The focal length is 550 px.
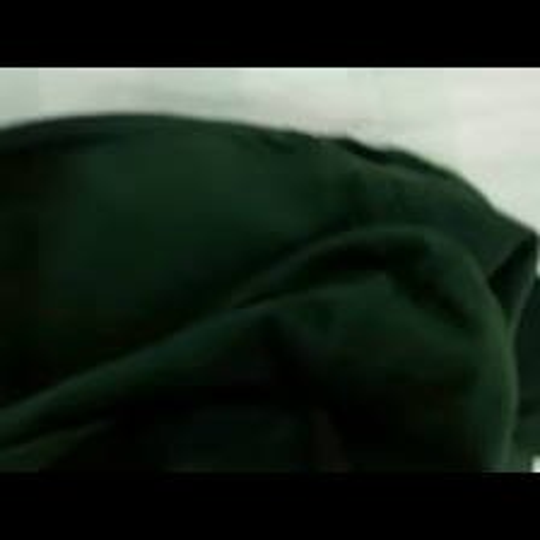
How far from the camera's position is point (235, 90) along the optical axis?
24.5 centimetres

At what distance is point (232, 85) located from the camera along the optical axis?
245 millimetres

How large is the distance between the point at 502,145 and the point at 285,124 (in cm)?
10.0

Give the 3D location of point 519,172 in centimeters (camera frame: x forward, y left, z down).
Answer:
(25.3, -13.0, -5.8)

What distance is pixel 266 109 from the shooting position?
24.6 cm

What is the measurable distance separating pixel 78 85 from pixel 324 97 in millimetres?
108

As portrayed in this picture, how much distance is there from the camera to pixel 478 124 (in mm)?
252

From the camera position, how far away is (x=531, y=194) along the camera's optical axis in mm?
253

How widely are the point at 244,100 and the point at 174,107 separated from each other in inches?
1.22

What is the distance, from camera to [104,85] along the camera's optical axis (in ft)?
0.79

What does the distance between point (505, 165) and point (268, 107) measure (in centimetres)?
11.1

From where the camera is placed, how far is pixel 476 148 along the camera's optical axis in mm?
252

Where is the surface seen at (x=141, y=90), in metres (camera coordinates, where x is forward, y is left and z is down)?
(0.242, 0.041, -0.092)

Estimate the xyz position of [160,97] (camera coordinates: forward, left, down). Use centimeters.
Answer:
(24.3, 3.3, -8.9)

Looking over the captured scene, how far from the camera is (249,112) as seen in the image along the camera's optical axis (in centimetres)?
24.5

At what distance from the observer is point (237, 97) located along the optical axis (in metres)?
0.24
